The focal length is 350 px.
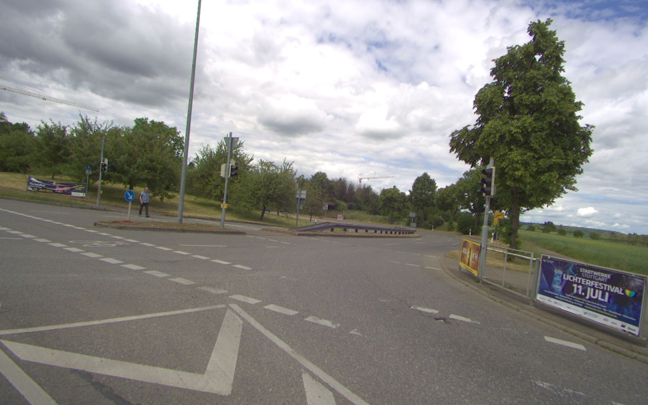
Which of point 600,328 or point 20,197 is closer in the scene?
point 600,328

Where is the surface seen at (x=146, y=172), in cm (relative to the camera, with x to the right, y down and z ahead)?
(-1325, -210, 2624)

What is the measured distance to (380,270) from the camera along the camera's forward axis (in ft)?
32.5

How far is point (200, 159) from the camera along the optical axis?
40093 mm

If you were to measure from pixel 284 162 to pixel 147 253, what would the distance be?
4388 cm

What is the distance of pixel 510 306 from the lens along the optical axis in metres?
6.97

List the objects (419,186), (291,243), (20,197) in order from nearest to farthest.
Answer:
(291,243), (20,197), (419,186)

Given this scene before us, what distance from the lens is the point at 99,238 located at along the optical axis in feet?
32.5

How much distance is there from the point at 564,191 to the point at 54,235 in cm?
2920

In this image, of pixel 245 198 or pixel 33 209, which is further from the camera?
pixel 245 198

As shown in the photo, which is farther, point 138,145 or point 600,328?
point 138,145

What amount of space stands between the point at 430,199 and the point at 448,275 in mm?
65419

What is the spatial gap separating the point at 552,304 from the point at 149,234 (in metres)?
12.0

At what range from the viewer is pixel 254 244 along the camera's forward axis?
1304 centimetres

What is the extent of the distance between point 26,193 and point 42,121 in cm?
973

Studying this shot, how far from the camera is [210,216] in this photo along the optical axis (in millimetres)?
29216

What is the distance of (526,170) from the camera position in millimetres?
14922

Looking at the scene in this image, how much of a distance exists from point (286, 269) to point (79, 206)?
64.7 ft

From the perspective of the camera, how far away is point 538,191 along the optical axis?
14.9 metres

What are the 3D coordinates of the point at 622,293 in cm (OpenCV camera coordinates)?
(478, 140, 548)

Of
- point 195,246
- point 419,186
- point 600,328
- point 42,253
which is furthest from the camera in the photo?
point 419,186

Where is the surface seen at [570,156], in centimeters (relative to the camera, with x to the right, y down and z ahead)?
(1075, -193, 1515)

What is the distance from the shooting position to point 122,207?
27026mm
